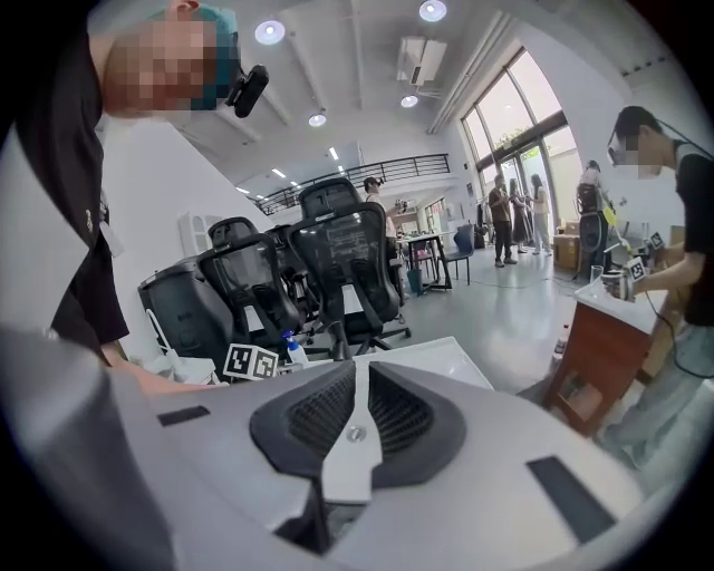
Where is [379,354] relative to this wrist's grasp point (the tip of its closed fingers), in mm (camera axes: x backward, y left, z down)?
(-421, -66, 194)

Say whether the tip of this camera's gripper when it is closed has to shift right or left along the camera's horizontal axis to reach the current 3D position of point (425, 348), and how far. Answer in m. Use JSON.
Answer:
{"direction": "right", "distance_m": 0.210}

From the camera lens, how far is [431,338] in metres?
1.24

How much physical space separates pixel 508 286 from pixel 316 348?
229.2cm

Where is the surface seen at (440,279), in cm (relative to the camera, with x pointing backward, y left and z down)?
(-236.1, -115.3, -0.3)

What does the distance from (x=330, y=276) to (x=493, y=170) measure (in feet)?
18.48

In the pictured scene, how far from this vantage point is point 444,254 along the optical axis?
199.2 centimetres

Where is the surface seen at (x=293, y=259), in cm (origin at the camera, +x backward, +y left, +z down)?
(-141.1, 59.7, -17.8)

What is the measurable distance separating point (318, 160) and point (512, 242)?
6050 millimetres

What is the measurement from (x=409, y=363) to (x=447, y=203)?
6393 millimetres

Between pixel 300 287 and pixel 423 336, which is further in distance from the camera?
pixel 300 287

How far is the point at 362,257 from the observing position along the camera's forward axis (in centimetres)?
86.7

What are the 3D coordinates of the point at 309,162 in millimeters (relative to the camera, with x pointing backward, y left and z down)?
(-5007, 1818, -4064)

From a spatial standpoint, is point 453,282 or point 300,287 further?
point 453,282

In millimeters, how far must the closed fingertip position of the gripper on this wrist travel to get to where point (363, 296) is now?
769

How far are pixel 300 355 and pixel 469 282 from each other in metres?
2.33

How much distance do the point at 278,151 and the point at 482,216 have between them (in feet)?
22.73

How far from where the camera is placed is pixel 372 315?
875 mm

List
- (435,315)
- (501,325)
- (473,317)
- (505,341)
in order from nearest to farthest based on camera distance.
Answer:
(505,341) < (501,325) < (473,317) < (435,315)

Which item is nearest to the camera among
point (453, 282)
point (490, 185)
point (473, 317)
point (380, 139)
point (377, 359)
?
point (377, 359)

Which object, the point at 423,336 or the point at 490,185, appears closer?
the point at 423,336

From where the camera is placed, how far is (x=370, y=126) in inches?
178.02

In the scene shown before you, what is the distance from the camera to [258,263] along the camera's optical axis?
855 mm

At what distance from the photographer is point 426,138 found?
15.514 feet

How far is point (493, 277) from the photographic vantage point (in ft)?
6.95

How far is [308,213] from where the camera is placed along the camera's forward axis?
2.583 ft

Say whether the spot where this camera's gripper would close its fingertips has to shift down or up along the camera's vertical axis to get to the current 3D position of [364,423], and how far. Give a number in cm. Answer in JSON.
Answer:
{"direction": "down", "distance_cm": 27.5}
